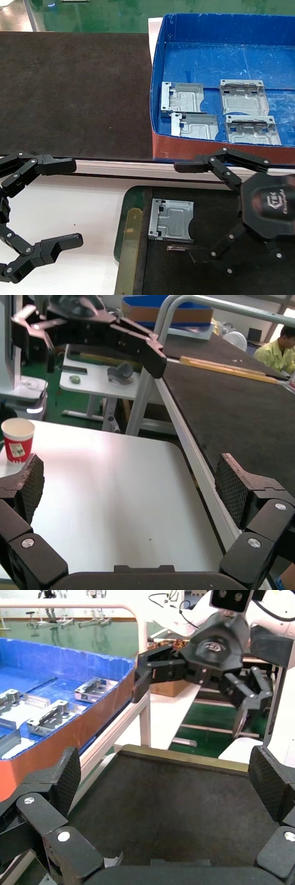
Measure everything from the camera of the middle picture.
The red-and-white paper cup at column 17, row 438 is roughly 7.4 cm across.
Measured end to end, the red-and-white paper cup at column 17, row 438 is approximately 12.7 cm.
The red-and-white paper cup at column 17, row 438 is at a depth of 70.4 cm.
